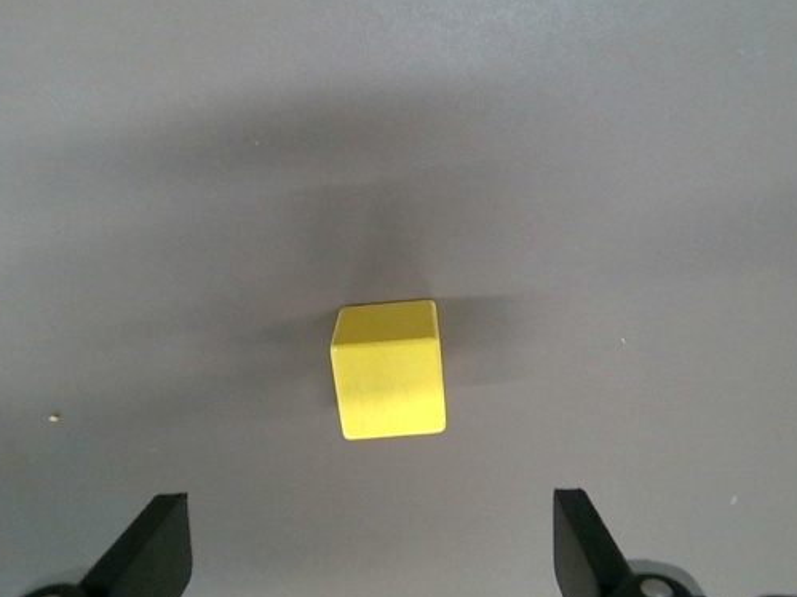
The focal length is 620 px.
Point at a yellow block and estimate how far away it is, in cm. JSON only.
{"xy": [385, 345], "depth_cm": 27.8}
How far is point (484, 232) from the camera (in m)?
0.308
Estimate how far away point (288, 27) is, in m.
0.278
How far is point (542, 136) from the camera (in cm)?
29.3
